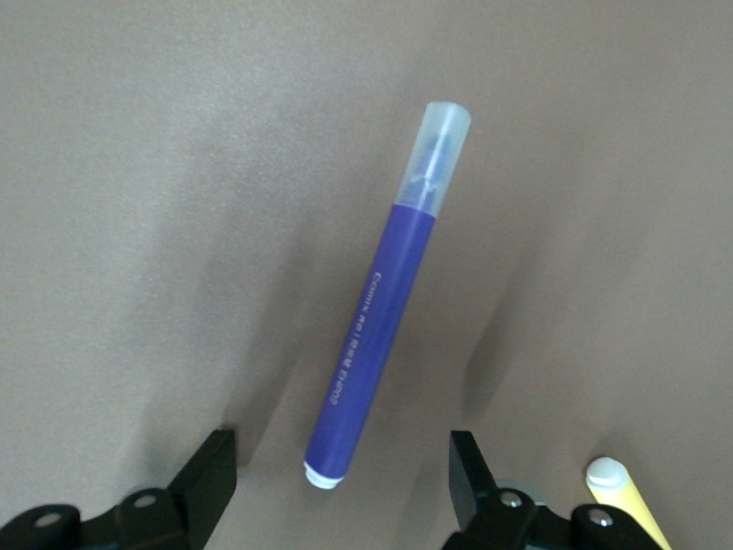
(1) Estimate the distance between the camera and point (x=659, y=112). Measure in inches.
Solution: 6.5 inches
(2) How far away from the viewer does point (x=665, y=177) sit in inches?
Solution: 6.6 inches
(3) How far does the camera sit from point (x=482, y=259) in inches?
Solution: 6.3 inches
(4) Range to point (x=330, y=104) in inches?
Solution: 5.7 inches
(5) How much is the distance from point (x=659, y=112) to point (x=665, y=177) in inches?
Solution: 0.9 inches
(6) At what distance from the camera does point (x=636, y=57) appear in inches?
Solution: 6.3 inches
(7) closer one? point (x=5, y=149) / point (x=505, y=40)
Solution: point (x=5, y=149)
